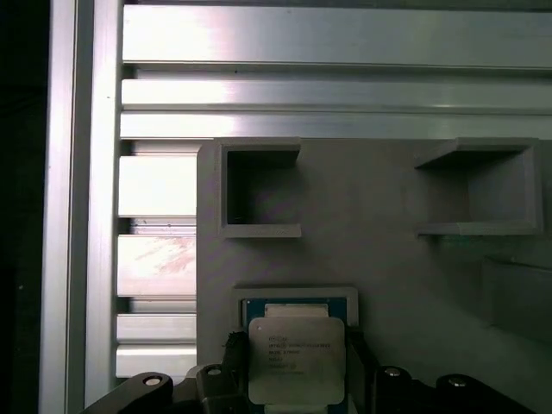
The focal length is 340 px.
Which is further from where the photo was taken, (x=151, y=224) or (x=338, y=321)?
(x=151, y=224)

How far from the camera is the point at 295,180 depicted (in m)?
0.170

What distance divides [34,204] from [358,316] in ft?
3.707

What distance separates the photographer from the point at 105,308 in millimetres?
170

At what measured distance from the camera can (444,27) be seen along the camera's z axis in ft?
0.590

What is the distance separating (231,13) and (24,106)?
1104mm

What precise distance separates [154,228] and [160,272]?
23mm

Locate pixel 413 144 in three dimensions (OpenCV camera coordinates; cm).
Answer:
(7.0, -3.4, 17.2)

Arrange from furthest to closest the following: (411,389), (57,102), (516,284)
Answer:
(57,102) → (516,284) → (411,389)

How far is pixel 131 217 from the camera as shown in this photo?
175mm

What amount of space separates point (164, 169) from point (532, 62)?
7.97 inches

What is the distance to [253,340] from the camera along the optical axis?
0.150 m

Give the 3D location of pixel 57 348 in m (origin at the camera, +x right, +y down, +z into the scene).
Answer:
(-0.108, 0.068, 0.168)

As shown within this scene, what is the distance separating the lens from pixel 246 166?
16.2 centimetres

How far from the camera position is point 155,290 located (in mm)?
172

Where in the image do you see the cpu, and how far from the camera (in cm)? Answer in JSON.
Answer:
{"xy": [296, 358], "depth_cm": 14.9}

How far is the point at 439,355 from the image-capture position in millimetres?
167

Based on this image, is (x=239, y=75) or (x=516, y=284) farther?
(x=239, y=75)
